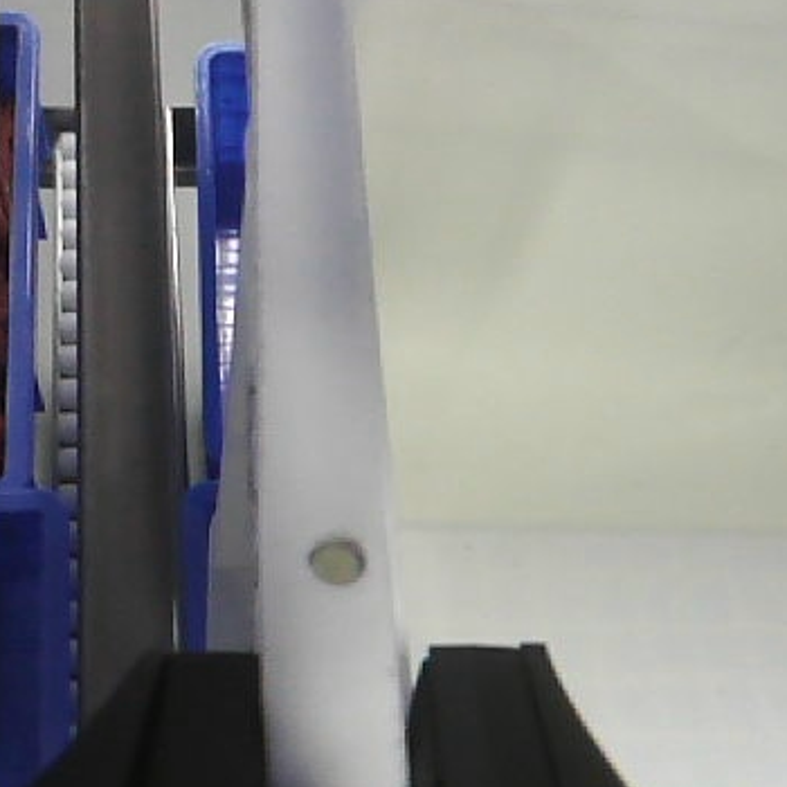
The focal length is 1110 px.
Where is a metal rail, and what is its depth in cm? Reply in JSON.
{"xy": [127, 336], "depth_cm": 46.0}
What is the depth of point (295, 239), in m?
0.139
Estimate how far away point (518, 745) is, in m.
0.091
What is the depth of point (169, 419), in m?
0.446
